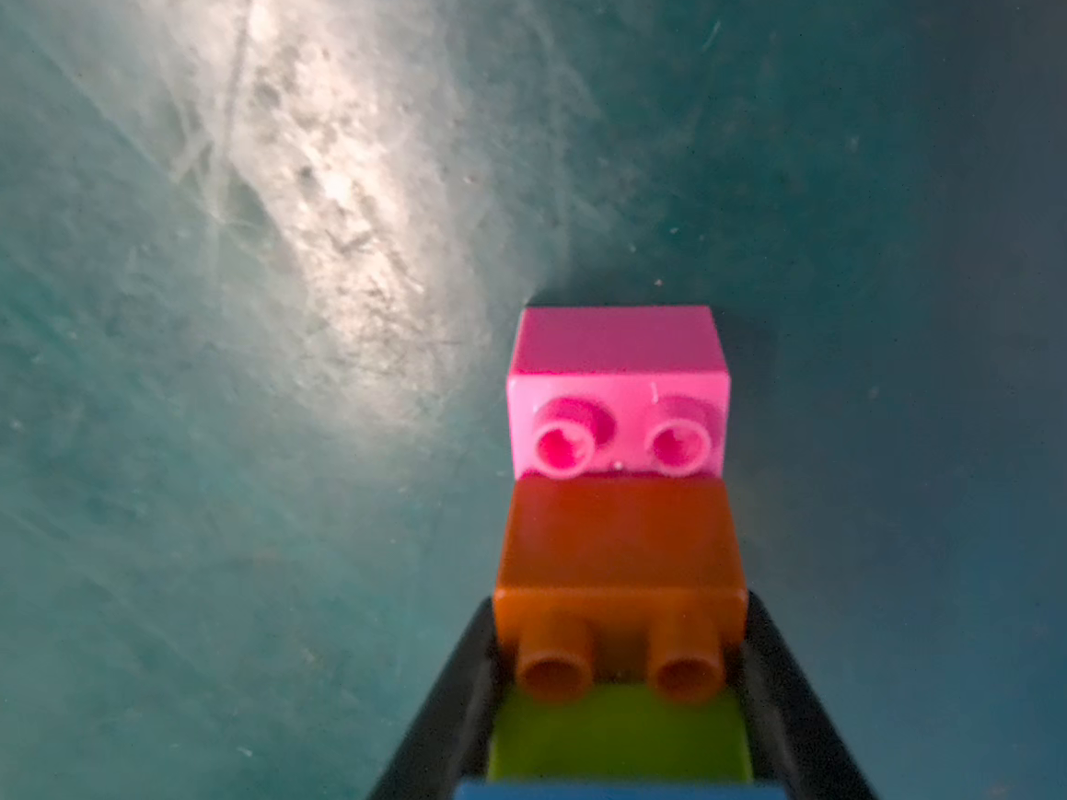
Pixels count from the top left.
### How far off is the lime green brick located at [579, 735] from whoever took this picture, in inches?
The depth is 2.9 inches.

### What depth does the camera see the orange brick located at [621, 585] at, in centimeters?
The camera is 7.6 centimeters from the orange brick located at [621, 585].

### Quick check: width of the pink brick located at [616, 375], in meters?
About 0.030 meters, judging by the image.

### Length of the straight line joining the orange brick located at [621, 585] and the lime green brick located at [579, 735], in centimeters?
About 1.7 centimeters apart.

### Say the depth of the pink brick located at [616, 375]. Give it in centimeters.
It's about 8.5 centimeters away.

